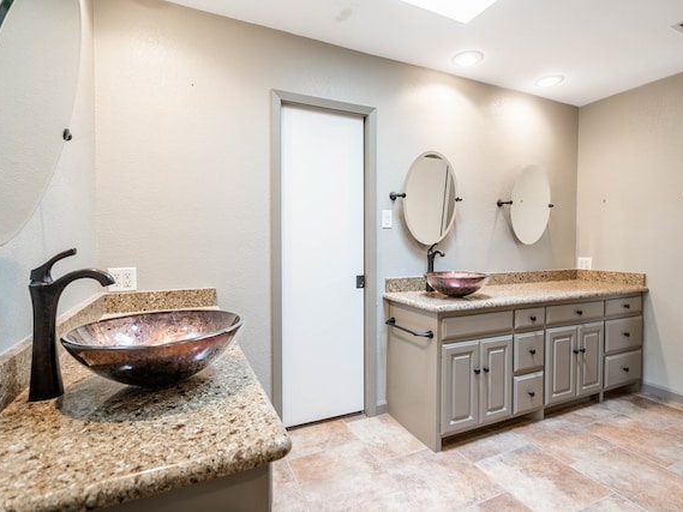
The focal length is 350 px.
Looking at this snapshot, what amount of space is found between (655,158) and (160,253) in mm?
3503

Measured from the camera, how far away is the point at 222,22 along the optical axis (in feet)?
6.46

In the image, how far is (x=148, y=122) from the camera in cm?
183

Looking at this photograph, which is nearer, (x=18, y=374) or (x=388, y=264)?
(x=18, y=374)

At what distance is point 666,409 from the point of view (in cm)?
241

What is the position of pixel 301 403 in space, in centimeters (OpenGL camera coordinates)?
(-25, -93, -223)

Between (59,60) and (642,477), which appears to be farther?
(642,477)

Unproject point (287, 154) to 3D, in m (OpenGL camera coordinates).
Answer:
(-0.33, 0.62, -2.16)

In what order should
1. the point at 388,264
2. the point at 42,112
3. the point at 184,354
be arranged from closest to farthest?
the point at 184,354 < the point at 42,112 < the point at 388,264

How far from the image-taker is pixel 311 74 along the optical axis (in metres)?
2.17

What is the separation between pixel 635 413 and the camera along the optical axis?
7.77 ft

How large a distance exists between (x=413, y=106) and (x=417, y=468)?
2242mm

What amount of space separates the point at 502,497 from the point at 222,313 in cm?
151

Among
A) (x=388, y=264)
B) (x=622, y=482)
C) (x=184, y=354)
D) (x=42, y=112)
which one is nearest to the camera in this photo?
(x=184, y=354)

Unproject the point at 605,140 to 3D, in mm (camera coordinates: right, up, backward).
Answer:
(2261, 986, -2963)

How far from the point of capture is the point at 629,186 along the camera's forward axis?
2.79 m

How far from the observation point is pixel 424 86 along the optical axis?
8.17ft

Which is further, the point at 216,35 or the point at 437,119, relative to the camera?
the point at 437,119

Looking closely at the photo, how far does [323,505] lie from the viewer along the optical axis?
61.9 inches

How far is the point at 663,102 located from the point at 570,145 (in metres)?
0.66

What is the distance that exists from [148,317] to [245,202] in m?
1.01

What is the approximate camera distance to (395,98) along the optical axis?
2399 mm

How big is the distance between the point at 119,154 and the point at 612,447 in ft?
10.1
